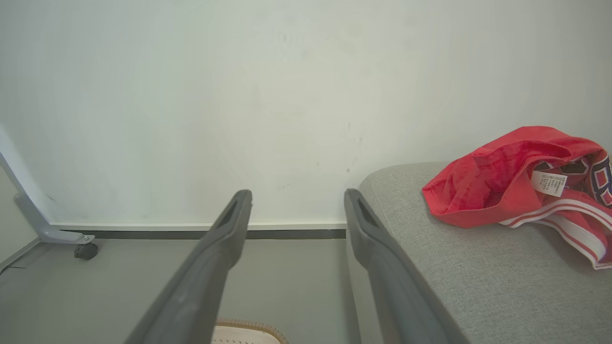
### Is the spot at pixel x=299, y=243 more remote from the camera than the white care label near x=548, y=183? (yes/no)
Yes

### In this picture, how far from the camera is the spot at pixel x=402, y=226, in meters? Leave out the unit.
0.34

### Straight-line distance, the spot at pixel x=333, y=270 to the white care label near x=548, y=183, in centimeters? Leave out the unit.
54

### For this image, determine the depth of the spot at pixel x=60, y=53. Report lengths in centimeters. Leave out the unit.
54

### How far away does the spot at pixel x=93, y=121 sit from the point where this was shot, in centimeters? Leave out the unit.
63

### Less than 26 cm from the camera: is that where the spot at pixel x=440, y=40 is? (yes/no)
No

